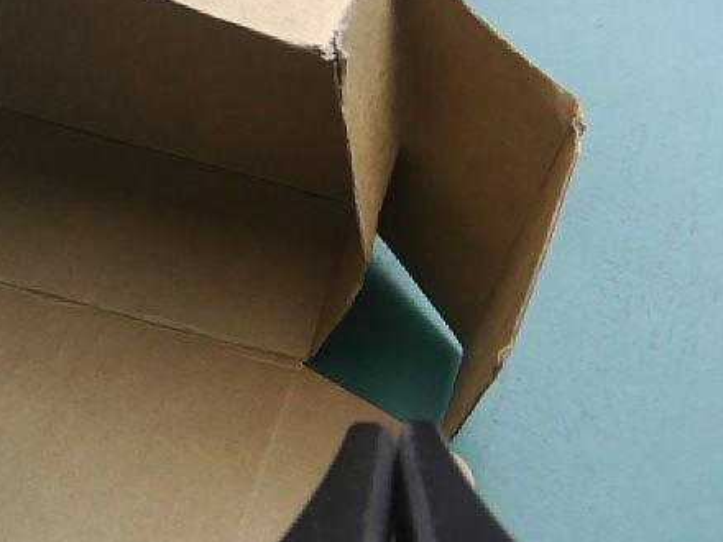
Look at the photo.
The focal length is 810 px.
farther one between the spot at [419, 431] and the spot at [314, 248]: the spot at [314, 248]
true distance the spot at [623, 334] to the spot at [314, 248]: 6.8 inches
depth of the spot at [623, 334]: 17.1 inches
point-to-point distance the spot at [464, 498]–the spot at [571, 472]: 12.3 inches
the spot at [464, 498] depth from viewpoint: 3.7 inches
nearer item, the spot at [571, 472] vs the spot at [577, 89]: the spot at [571, 472]
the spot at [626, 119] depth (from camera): 21.3 inches
